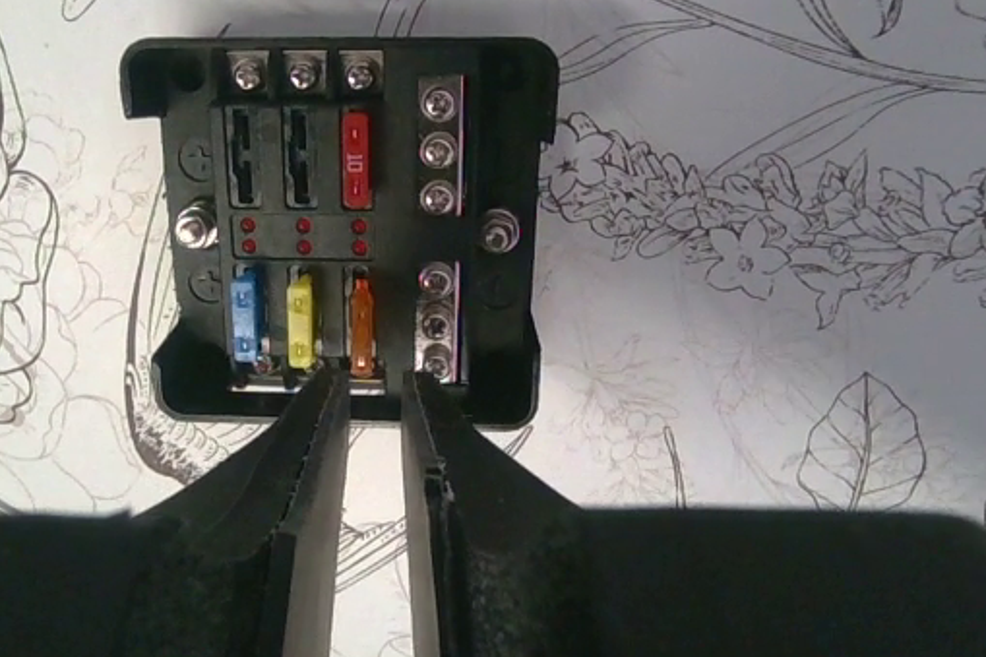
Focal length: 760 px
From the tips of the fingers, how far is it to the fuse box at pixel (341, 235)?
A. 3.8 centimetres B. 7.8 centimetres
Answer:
A
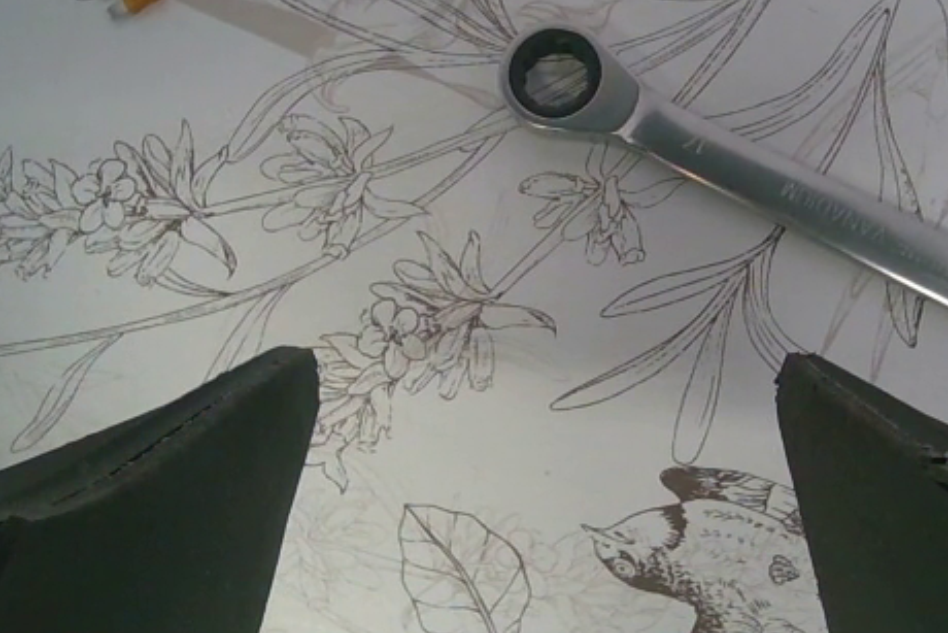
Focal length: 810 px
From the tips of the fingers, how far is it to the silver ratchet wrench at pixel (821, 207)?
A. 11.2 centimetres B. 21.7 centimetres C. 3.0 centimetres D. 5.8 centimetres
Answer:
A
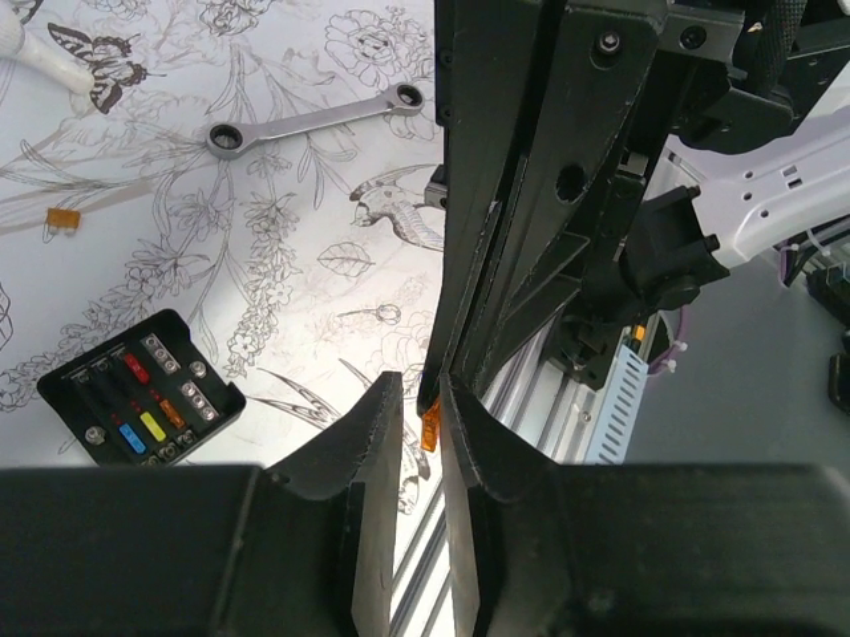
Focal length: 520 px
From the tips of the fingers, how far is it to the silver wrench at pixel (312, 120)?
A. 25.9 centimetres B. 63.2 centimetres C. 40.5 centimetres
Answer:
C
